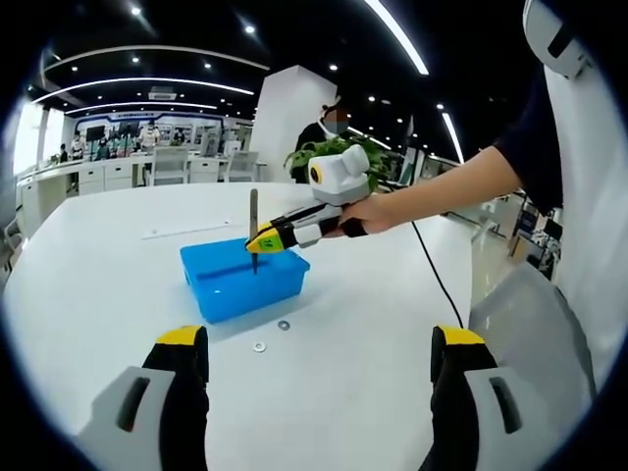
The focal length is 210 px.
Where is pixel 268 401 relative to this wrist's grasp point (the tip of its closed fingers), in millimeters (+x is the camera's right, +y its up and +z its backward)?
(-50, -95, -27)

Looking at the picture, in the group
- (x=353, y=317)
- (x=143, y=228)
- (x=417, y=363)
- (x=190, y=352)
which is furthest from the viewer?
(x=143, y=228)

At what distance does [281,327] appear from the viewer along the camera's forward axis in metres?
0.241

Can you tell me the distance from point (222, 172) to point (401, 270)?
2.826 metres

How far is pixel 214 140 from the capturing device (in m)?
2.811

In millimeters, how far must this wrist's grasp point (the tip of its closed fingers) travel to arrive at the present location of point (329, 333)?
149

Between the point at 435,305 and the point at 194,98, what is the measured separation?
6.514m

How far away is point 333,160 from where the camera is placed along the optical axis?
0.831ft

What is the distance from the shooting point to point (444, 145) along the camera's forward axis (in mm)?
4407

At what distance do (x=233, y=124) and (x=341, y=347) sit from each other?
642.1 centimetres

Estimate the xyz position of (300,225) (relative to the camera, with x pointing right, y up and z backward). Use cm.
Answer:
(-2.1, 1.3, -25.5)

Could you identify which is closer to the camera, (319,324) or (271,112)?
(319,324)

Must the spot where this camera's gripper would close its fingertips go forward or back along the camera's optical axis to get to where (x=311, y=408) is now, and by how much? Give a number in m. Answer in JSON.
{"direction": "forward", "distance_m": 0.029}

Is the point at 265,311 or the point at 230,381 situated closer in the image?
the point at 230,381

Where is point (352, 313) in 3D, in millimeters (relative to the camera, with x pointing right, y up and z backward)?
(52, -116, -293)

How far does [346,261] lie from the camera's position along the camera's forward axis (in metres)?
0.454

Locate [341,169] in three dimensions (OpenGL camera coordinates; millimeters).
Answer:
(31, 85, -254)

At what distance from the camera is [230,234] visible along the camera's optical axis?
46.1 centimetres

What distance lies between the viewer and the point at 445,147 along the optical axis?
14.446 feet

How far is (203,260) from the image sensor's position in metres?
0.288

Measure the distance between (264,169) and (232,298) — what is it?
3298 mm

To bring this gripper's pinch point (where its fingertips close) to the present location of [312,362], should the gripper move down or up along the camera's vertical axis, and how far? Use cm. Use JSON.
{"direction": "down", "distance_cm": 8.2}

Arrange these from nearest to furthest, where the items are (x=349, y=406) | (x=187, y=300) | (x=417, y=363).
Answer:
(x=349, y=406) < (x=417, y=363) < (x=187, y=300)

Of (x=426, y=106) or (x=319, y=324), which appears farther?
(x=426, y=106)

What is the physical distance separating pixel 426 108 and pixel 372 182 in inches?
160.29

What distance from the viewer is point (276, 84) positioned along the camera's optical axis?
2.934 m

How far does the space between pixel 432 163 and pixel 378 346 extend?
582.4cm
